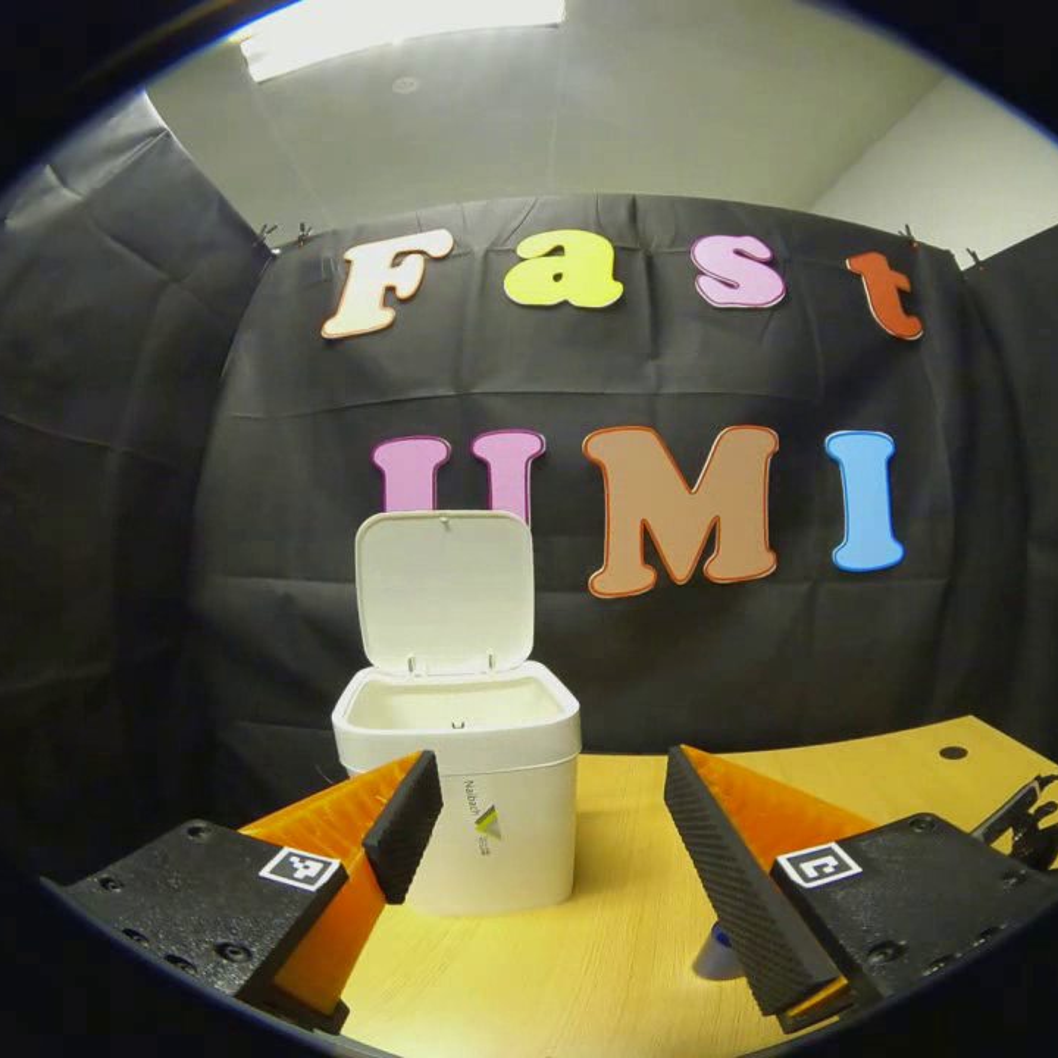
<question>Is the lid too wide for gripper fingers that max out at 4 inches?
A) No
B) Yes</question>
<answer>B</answer>
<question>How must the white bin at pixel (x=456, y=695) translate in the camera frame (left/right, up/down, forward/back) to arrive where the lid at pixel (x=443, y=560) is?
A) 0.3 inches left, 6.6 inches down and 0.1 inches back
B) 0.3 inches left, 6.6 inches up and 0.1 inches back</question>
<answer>B</answer>
